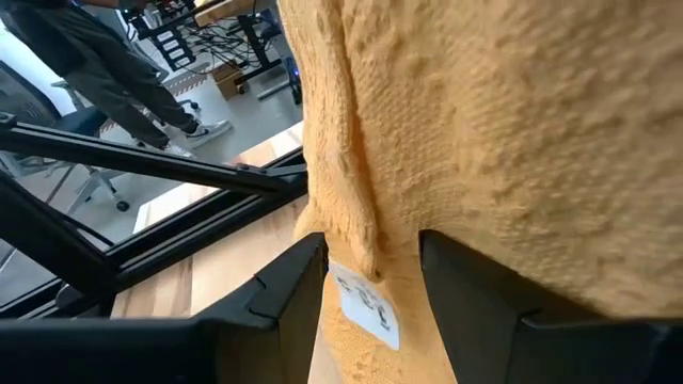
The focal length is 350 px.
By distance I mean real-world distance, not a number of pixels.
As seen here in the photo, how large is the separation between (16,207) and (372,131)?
1.230 ft

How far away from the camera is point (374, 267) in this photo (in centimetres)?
11.6

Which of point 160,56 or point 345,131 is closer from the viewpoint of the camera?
point 345,131

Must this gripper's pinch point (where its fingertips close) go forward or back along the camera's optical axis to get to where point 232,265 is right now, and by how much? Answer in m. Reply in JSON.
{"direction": "forward", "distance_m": 0.244}

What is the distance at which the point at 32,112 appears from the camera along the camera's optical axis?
2.056m

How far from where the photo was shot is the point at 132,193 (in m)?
2.189

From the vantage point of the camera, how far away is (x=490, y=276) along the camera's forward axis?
7.2 cm

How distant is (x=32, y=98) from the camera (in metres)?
2.047

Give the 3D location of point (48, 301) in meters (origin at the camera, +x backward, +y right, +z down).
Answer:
(-0.389, -0.332, 0.128)

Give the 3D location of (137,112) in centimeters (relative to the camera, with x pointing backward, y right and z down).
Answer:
(-201.1, -119.1, -45.0)

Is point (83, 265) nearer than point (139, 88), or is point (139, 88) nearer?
point (83, 265)

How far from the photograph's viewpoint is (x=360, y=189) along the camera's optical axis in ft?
0.360

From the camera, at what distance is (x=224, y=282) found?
1.113 feet

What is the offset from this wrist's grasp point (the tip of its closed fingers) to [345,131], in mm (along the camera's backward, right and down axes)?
(4, -9, -36)

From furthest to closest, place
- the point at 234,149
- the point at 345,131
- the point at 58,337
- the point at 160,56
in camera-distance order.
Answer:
the point at 234,149
the point at 160,56
the point at 345,131
the point at 58,337

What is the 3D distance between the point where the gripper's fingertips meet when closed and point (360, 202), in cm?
1.5

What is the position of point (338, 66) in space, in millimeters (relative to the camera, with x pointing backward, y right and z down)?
(-99, 0, -35)

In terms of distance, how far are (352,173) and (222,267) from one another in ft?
0.954

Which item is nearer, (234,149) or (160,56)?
(160,56)

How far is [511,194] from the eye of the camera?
0.075 m

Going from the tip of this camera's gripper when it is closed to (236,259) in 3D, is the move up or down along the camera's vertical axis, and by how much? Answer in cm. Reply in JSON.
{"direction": "down", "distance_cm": 5.5}

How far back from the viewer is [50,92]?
209.3 centimetres

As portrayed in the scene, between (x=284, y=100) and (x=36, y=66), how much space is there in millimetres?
1462

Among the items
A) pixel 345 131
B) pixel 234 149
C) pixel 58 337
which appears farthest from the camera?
pixel 234 149

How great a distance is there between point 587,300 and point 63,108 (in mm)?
2793

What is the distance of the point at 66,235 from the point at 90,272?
0.157 feet

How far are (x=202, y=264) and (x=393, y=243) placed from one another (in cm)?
31.2
